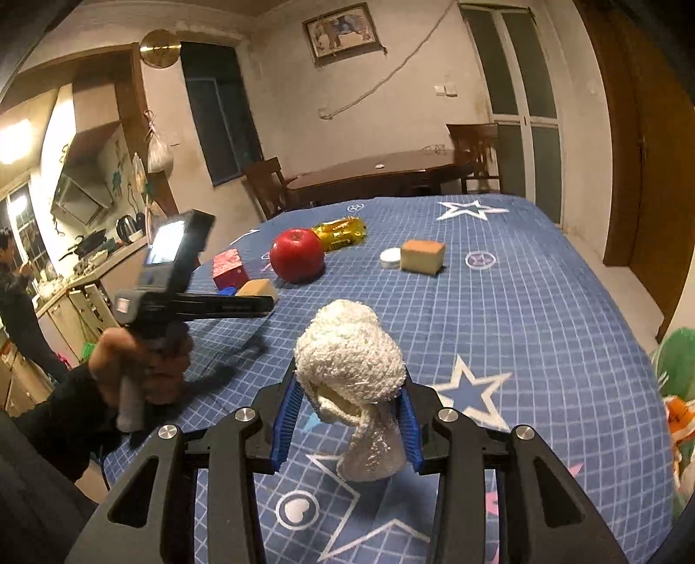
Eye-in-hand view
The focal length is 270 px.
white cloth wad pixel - <350, 369>
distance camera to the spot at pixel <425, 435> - 67 millimeters
